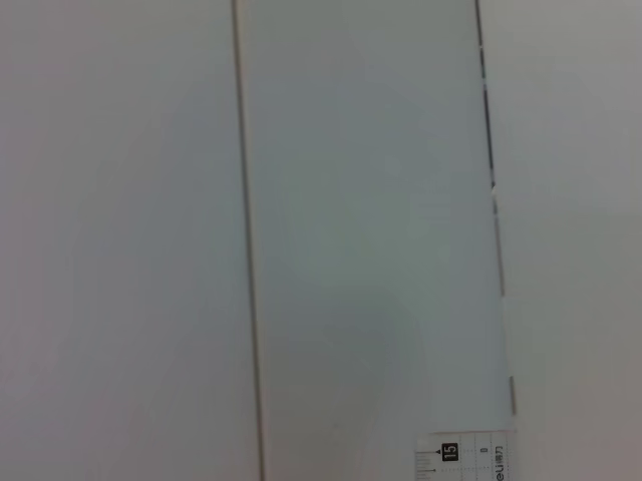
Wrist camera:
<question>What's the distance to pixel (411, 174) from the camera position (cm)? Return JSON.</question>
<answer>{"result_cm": 58.9}</answer>
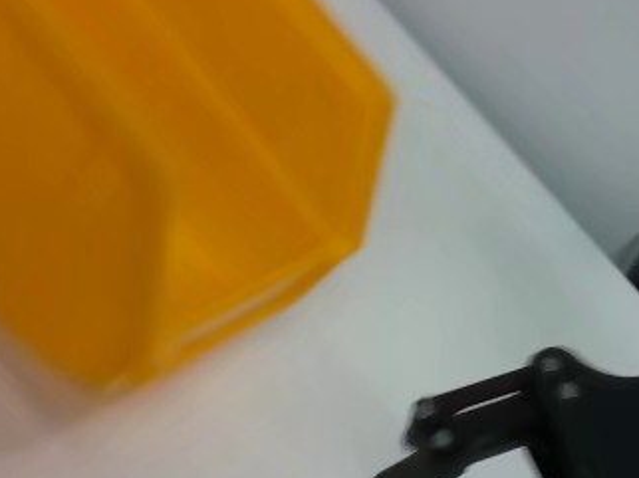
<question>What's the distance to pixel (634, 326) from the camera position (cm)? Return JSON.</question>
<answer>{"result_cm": 75.2}</answer>
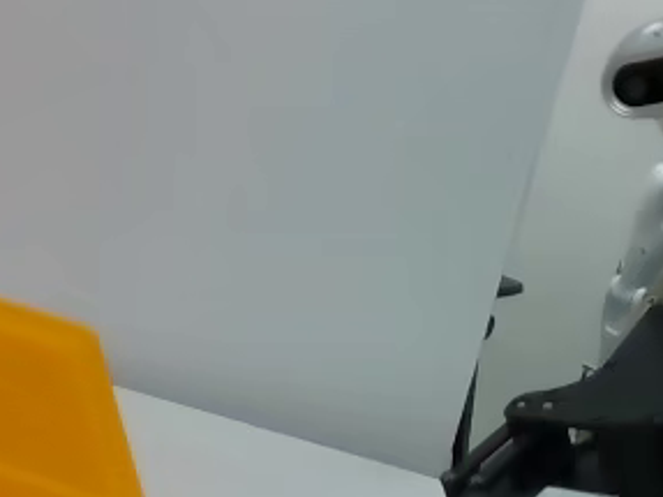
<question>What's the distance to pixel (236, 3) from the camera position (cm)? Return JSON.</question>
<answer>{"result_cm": 83.5}</answer>
